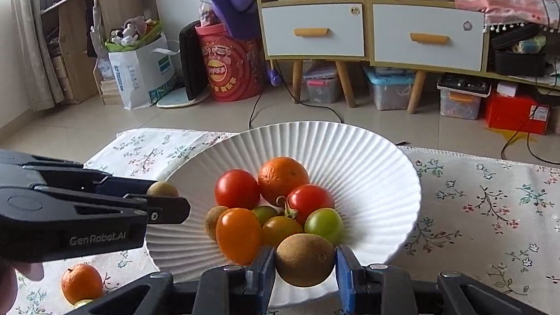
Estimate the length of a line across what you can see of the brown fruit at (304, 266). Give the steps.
True span ≈ 2.2 cm
Endpoints: (304, 233), (304, 287)
Apparent span = 287 - 233 = 54 px
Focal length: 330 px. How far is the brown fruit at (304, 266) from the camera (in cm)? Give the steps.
Depth = focal length * true span / apparent span = 330 * 2.2 / 54 = 13.4 cm
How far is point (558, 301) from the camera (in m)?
0.17
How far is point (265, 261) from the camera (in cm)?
11.9
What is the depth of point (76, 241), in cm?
11.6
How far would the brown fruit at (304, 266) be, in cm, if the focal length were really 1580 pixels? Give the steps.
Depth = focal length * true span / apparent span = 1580 * 2.2 / 54 = 64.4 cm
